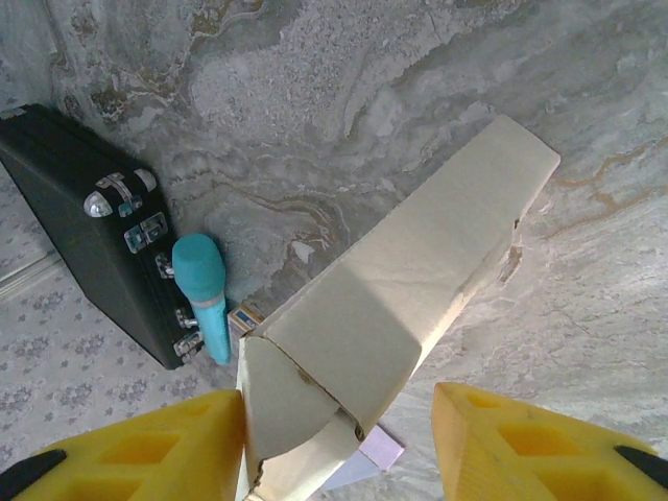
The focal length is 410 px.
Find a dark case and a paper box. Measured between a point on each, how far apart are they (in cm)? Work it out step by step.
Dark case: at (117, 253), depth: about 37.1 cm
Paper box: at (326, 364), depth: about 8.6 cm
Offset across the image: about 19.9 cm
Depth offset = 37.1 - 8.6 = 28.5 cm
Straight-line distance = sqrt(offset across the image^2 + depth offset^2) = sqrt(19.9^2 + 28.5^2) = 34.8 cm
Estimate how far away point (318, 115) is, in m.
0.212
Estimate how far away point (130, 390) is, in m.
0.714
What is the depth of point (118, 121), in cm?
35.8
